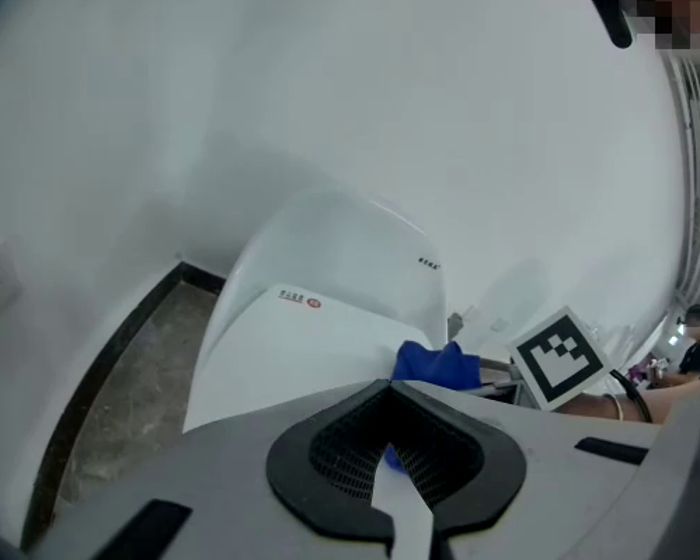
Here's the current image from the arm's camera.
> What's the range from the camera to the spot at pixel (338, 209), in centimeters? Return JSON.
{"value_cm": 34.5}
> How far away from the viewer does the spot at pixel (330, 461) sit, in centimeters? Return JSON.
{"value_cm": 6.3}
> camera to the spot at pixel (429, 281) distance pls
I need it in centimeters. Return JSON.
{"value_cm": 42.2}
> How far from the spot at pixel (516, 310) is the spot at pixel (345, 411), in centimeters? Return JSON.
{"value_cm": 124.9}
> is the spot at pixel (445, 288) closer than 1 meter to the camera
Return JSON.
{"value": true}
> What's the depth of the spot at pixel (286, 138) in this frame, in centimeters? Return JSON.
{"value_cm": 52.3}
